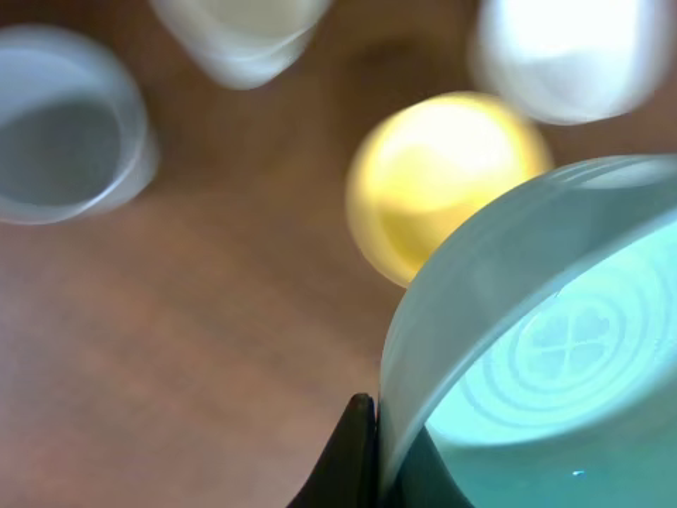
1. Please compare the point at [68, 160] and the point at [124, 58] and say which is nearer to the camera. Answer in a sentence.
Checking the point at [68, 160] against the point at [124, 58], the one with less depth is the point at [68, 160].
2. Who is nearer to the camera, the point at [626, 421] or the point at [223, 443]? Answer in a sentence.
Of the point at [626, 421] and the point at [223, 443], the camera is closer to the point at [626, 421].
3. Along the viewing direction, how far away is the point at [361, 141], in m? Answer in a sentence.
By my estimate, the point at [361, 141] is 0.303m from the camera.
